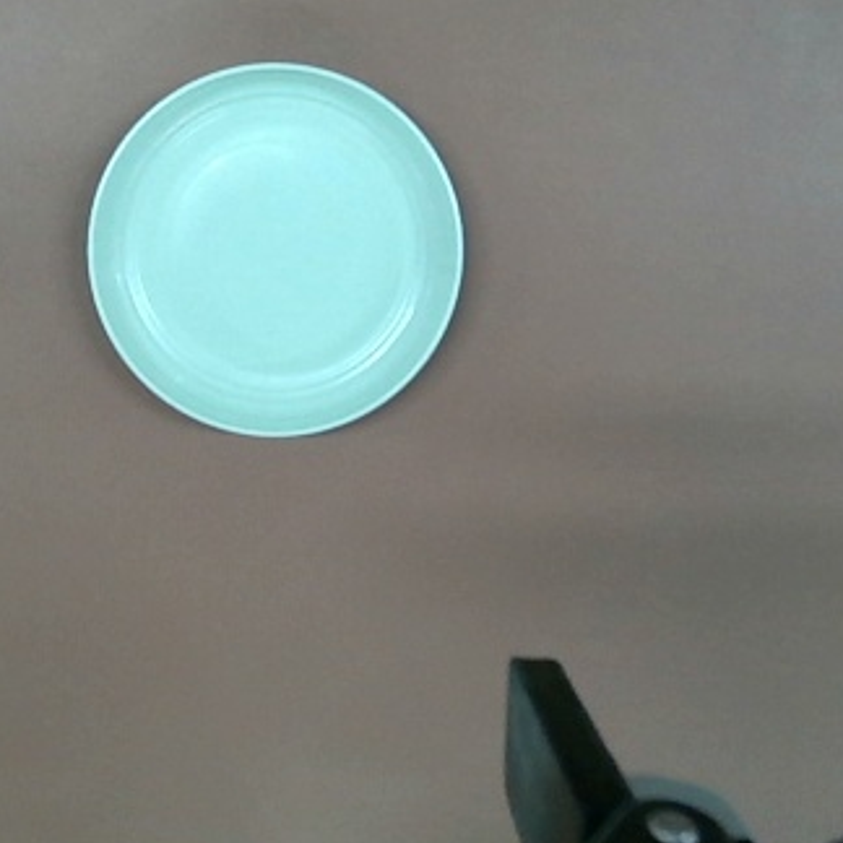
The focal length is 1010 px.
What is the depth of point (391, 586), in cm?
58.6
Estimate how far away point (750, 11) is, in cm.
53.8
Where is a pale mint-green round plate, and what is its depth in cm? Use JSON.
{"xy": [277, 245], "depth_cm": 55.5}
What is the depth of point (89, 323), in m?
0.57
